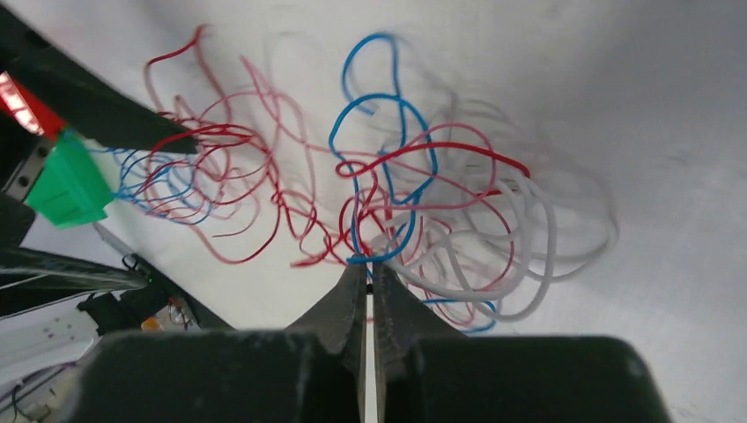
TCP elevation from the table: 1.8 inches
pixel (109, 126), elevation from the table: 2.5 inches
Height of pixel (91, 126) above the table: 2.7 inches
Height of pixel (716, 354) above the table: 0.0 inches
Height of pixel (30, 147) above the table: 3.7 inches
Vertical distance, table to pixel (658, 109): 0.0 inches
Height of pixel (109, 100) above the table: 2.4 inches
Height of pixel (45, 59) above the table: 2.9 inches
